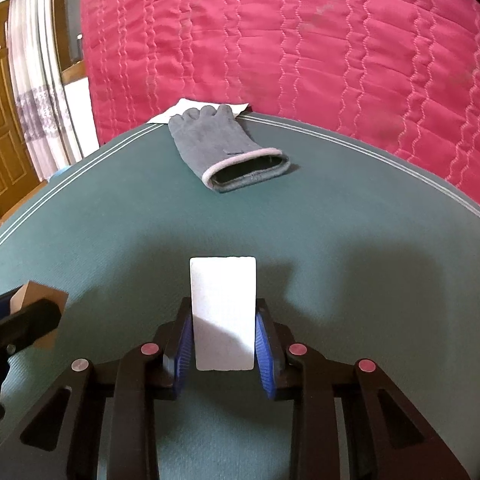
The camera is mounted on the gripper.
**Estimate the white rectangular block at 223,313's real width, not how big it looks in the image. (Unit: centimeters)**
2.8 centimeters

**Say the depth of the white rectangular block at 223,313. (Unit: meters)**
0.103 meters

